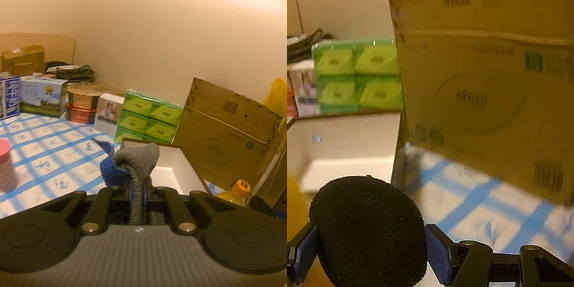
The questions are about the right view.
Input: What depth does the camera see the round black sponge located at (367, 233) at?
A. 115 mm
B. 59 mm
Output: A.
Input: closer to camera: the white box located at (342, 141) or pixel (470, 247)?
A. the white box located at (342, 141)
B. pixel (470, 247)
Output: B.
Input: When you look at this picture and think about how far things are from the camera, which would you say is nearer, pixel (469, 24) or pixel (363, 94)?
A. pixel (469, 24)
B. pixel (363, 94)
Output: A.
